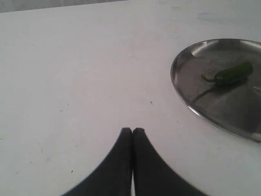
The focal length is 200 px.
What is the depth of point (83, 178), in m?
0.226
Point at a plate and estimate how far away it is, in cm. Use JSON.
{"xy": [204, 104], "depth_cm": 30.4}
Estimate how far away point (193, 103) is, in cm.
30.6
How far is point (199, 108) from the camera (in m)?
0.298
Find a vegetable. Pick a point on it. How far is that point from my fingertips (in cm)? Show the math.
Where the fingertips would meet: pixel (132, 142), depth ≈ 12.0 cm
Vegetable: pixel (233, 72), depth ≈ 32.8 cm
Forward = object depth − fingertip depth = 32.8 − 12.0 = 20.8 cm
Right of the fingertips ≈ 16.6 cm
Down from the fingertips ≈ -5.8 cm
Distance = √(forward² + right² + down²) = √(20.8² + 16.6² + (-5.8)²) = 27.2 cm
